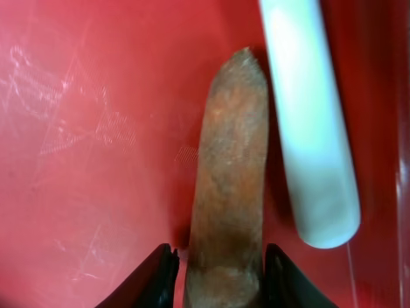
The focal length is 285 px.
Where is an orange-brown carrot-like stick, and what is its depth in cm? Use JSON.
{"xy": [229, 149], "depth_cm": 7.7}
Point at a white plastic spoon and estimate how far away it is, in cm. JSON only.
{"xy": [308, 131], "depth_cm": 7.8}
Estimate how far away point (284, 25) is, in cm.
6.9
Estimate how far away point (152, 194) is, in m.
0.095
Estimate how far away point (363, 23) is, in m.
0.074
